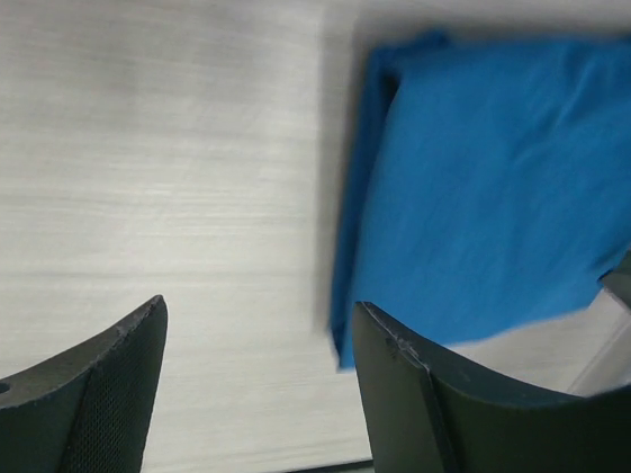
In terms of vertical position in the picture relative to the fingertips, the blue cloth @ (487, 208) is further up.
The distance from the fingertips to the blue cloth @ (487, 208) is 20 centimetres.
